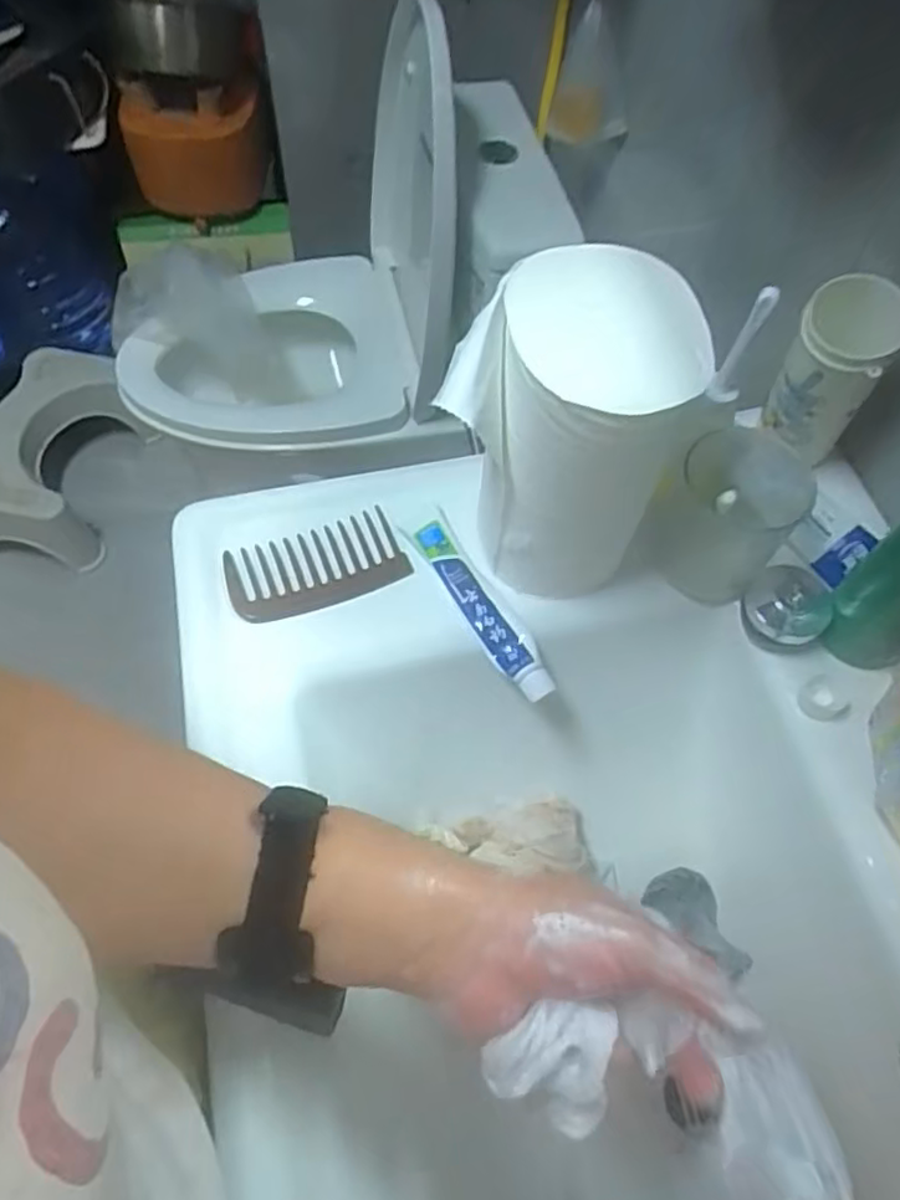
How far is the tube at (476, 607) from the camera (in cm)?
51.2
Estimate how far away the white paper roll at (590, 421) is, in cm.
45.9
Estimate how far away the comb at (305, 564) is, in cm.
52.9
